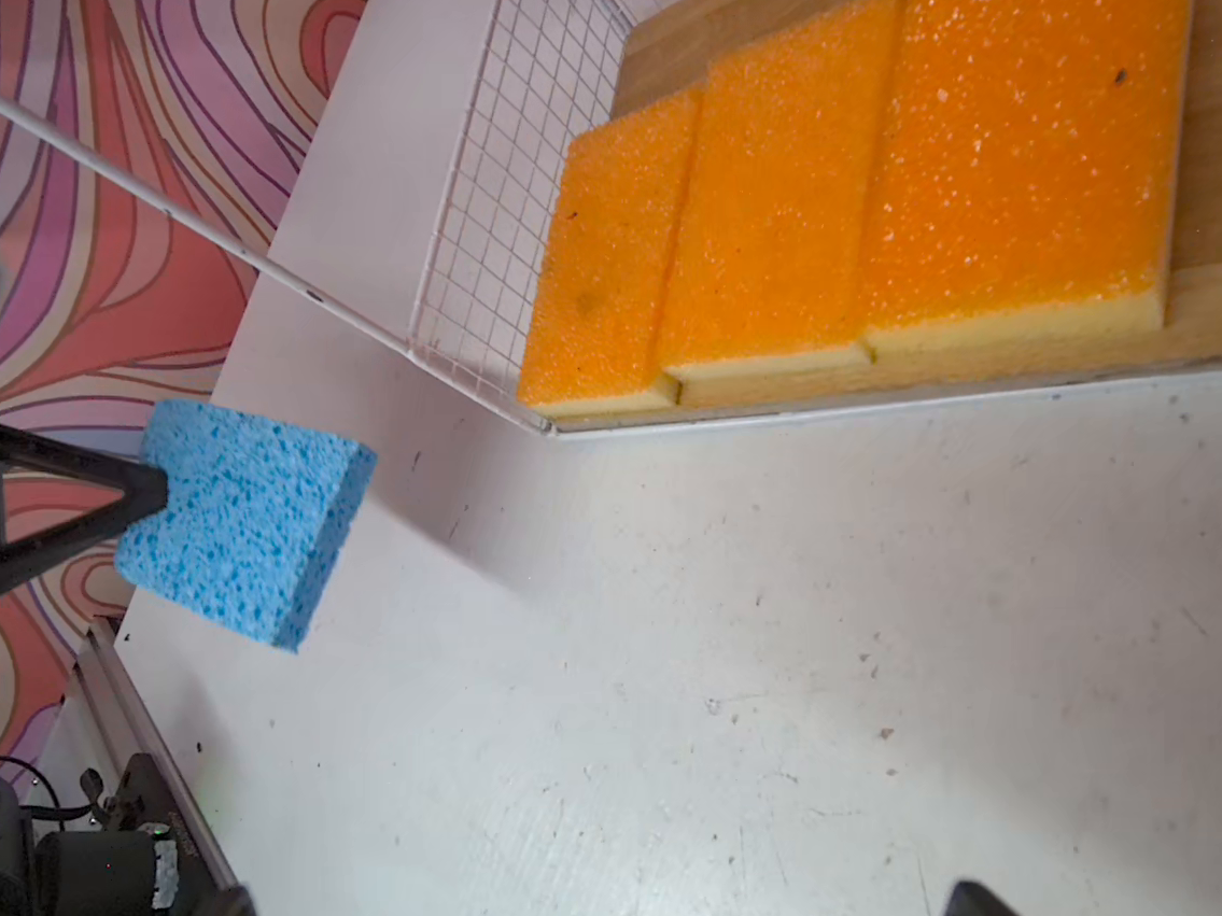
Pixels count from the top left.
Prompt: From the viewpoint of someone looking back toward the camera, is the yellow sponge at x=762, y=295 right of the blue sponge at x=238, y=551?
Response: no

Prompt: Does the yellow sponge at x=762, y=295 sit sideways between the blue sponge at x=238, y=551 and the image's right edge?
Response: yes

